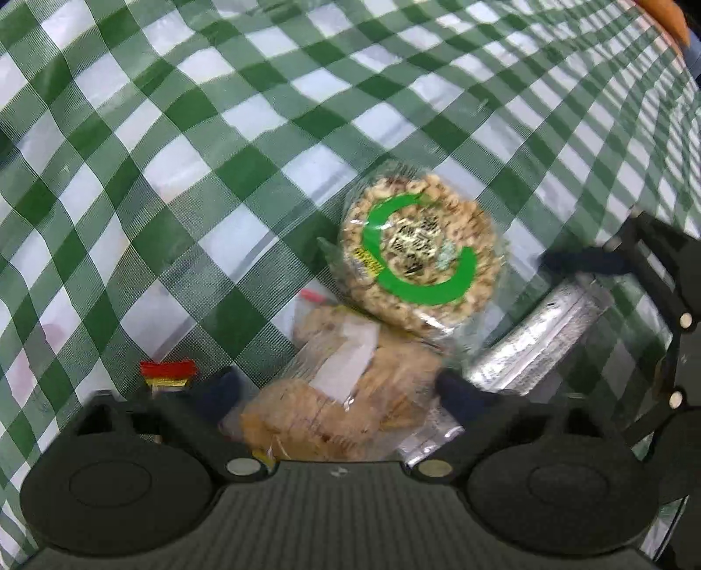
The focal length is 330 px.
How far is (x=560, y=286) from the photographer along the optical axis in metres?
0.133

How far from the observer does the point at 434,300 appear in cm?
12.3

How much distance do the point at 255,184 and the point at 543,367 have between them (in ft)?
0.501

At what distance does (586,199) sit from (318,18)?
8.34 inches

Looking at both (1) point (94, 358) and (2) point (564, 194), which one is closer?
(1) point (94, 358)

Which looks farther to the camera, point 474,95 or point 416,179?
point 474,95

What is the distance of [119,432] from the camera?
61mm

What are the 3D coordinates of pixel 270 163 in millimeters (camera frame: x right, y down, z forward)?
(-32, -59, 137)

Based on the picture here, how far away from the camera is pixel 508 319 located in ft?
0.427

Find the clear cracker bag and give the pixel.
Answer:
[341,404]

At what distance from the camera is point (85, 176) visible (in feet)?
0.404

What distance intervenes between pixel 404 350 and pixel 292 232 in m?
0.066

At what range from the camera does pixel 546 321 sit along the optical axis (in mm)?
127

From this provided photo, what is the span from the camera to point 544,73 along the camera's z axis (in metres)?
0.172

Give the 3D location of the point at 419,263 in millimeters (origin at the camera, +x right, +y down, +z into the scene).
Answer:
(31, -12, 126)

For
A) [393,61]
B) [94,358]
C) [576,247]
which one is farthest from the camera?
[393,61]

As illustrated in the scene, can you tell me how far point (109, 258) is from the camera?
119 mm

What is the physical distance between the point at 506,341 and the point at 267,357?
9.9cm
